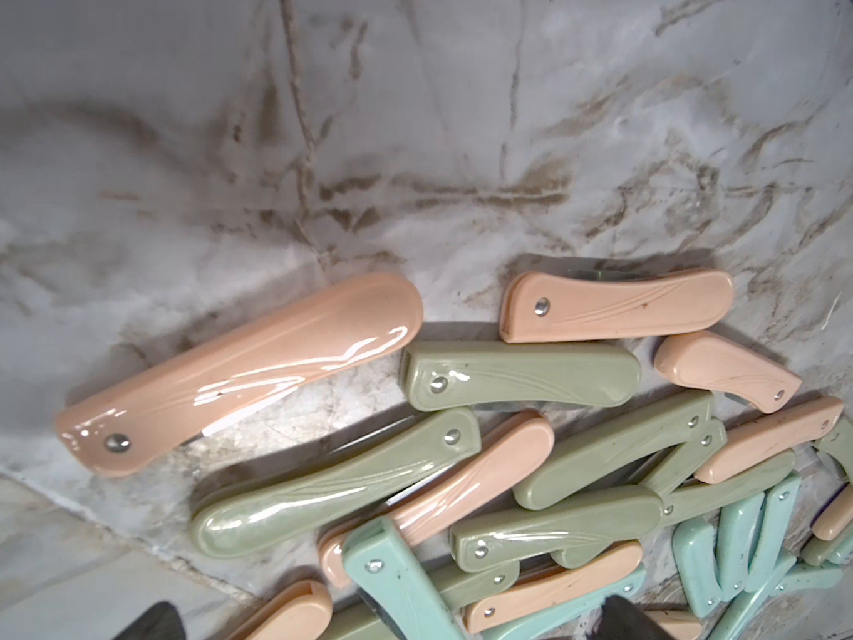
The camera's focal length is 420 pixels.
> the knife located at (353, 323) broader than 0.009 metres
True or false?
true
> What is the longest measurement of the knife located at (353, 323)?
The actual length of the knife located at (353, 323) is close to 0.097 metres.
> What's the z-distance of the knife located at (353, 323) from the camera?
Relative to the camera, the knife located at (353, 323) sits at a depth of 0.115 metres.
